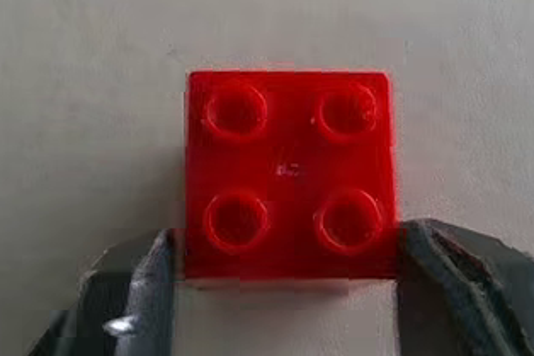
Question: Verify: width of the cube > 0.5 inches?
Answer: Yes.

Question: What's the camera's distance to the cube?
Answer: 3.8 inches.

